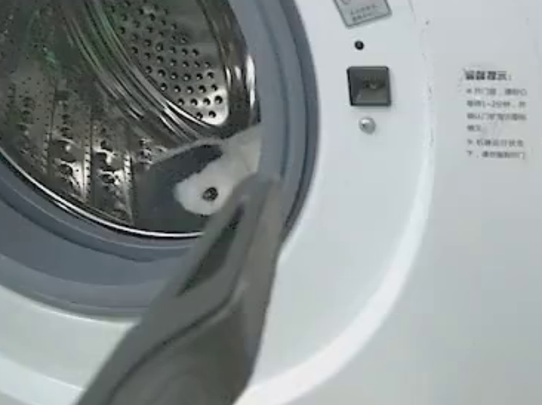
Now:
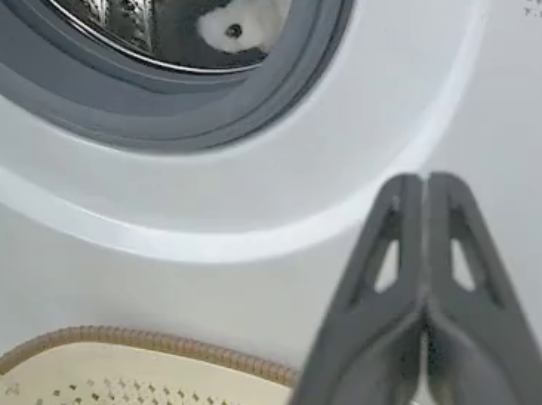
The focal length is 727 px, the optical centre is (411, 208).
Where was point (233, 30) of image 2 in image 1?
[208, 193]
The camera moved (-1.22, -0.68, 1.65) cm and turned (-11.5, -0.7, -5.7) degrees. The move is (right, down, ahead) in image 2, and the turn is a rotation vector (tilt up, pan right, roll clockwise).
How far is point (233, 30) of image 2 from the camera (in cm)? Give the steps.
Match in image 1: (208, 193)
Lens distortion: small
Without the rotation = (208, 193) rotated by (11.5, 0.7, 5.7) degrees = (222, 25)
Disparity in x = 222 - 233 = -11 px
Pixels from centre = 222 - 411 = -189 px
Depth = (focal length * move right - pixels from centre * move ahead) / disparity = (727 * (-1.22) - (-189) * 1.65) / (-11) = (-886.94 - (-311.85)) / (-11) = -575.09 / (-11) = 52.3 cm
